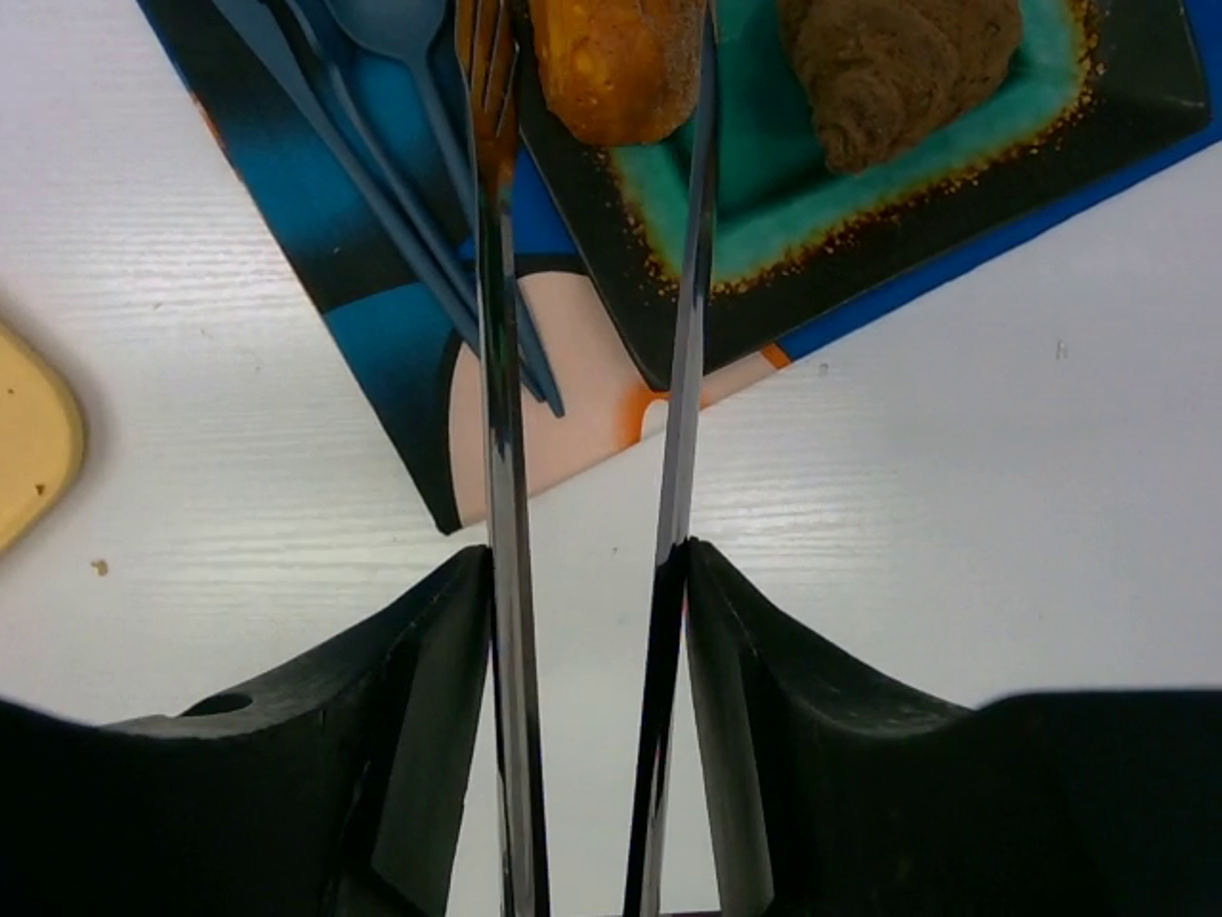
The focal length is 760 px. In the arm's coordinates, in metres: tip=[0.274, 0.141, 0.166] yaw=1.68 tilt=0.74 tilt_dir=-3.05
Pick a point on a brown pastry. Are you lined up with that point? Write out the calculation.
Brown pastry: pixel (888, 71)
Where the gripper would land if lowered vertically: (595, 465)
Offset right in the image ≈ 0.082 m
Offset up in the image ≈ 0.117 m
Image right, in the arm's axes = (cos(yaw), sin(yaw)) = (cos(1.68), sin(1.68)) = (-0.109, 0.994)
Image up, in the arm's axes = (-sin(yaw), cos(yaw)) = (-0.994, -0.109)
Move = offset right * image right + offset up * image up = 0.082 * (-0.109, 0.994) + 0.117 * (-0.994, -0.109) = (-0.125, 0.069) m
Goal = tip + move = (0.274, 0.141) + (-0.125, 0.069) = (0.149, 0.210) m
Distance to move = sqrt((-0.125)^2 + 0.069^2) = 0.143 m
Lined up (within 0.02 m)? 0.143 >= 0.02, so no
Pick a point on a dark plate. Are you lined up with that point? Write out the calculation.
Dark plate: pixel (1104, 90)
Where the gripper would land if lowered vertically: (595, 465)
Offset right in the image ≈ 0.169 m
Offset up in the image ≈ 0.125 m
Image right, in the arm's axes = (cos(yaw), sin(yaw)) = (cos(1.68), sin(1.68)) = (-0.109, 0.994)
Image up, in the arm's axes = (-sin(yaw), cos(yaw)) = (-0.994, -0.109)
Move = offset right * image right + offset up * image up = 0.169 * (-0.109, 0.994) + 0.125 * (-0.994, -0.109) = (-0.143, 0.154) m
Goal = tip + move = (0.274, 0.141) + (-0.143, 0.154) = (0.131, 0.295) m
Distance to move = sqrt((-0.143)^2 + 0.154^2) = 0.210 m
Lined up (within 0.02 m)? 0.210 >= 0.02, so no
